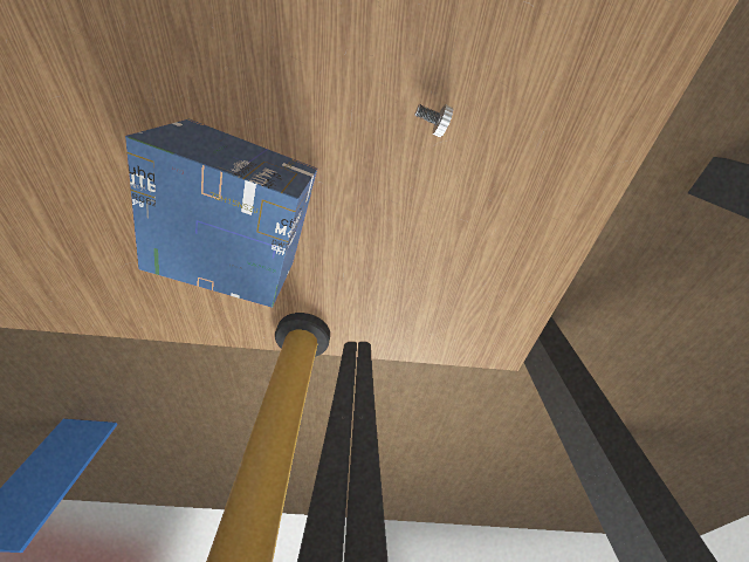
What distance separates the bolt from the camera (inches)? 11.8 inches
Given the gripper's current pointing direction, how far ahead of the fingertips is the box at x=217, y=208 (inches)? 6.0 inches
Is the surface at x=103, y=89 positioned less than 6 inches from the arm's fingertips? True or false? false
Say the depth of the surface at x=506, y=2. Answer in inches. 10.4 inches
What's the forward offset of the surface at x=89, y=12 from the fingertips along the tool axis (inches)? 9.7 inches
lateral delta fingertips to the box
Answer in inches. left: 5.4 inches
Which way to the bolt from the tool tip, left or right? right
